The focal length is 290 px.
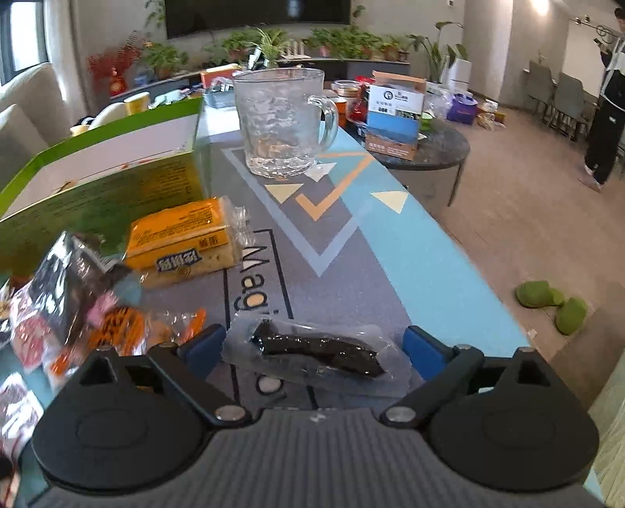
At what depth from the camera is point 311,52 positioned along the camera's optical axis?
2.015 m

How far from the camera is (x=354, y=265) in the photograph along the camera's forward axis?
19.1 centimetres

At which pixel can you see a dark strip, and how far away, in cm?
(316, 352), 12.1 cm

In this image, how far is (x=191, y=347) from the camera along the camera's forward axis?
0.093 metres

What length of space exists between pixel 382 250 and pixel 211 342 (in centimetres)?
13.6

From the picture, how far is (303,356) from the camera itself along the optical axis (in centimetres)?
12.8

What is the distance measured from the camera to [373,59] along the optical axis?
206.6 cm

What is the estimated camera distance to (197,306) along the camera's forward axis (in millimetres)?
166

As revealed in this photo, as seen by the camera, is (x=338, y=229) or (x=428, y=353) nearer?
(x=428, y=353)

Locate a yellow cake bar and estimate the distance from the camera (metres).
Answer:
(184, 242), 0.160 metres

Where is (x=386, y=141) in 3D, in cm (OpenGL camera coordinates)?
(19.0, 31.4, -70.5)

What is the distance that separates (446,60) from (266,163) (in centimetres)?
286.2

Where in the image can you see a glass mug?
(283, 123)

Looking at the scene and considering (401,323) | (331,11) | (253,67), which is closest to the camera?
(401,323)

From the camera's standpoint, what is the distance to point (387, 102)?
0.630m

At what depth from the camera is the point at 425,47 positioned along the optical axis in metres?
2.085

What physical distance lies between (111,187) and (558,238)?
61.95 inches

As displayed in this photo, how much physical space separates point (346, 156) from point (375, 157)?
464 mm

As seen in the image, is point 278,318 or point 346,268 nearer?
point 278,318

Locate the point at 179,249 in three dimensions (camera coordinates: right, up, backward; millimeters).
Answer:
(-81, 7, -161)
